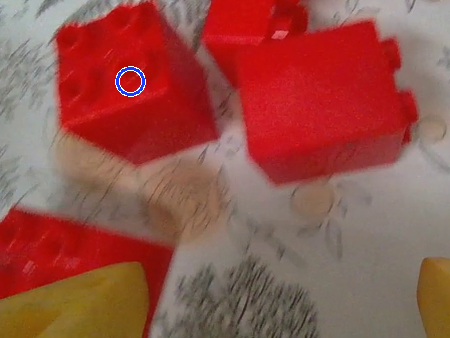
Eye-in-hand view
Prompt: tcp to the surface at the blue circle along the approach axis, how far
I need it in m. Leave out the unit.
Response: 0.026

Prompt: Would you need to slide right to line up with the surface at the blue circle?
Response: nope

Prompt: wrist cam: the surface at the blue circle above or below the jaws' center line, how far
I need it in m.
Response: 0.041 up

